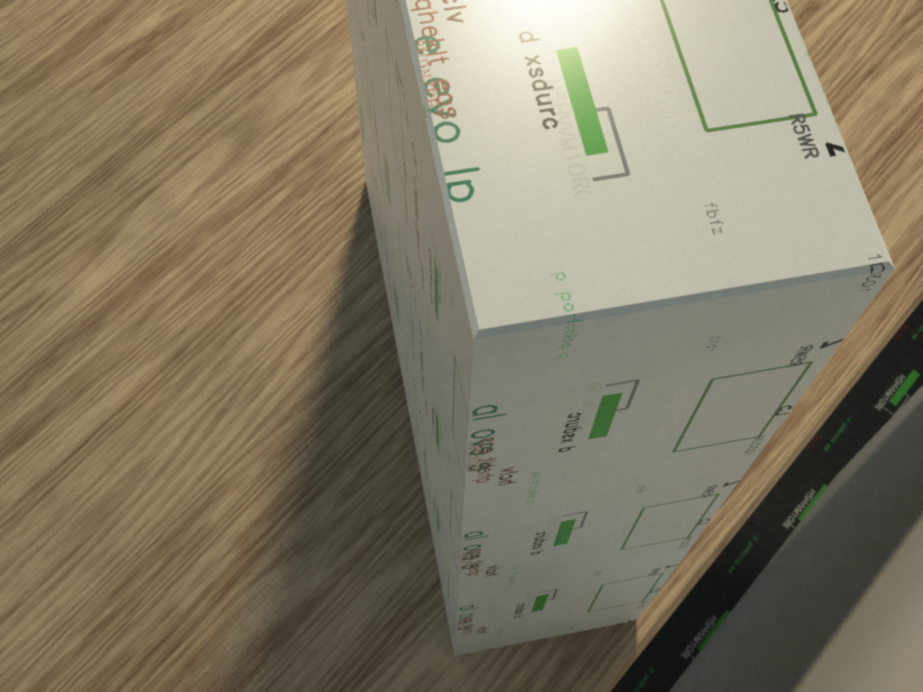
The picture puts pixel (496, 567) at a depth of 24.3 cm.
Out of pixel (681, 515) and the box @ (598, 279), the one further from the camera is pixel (681, 515).
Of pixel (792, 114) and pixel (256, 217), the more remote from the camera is pixel (256, 217).
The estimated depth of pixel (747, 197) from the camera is 14.7 cm.
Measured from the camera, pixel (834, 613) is 47.2 cm away.
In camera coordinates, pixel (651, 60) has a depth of 15.6 cm.
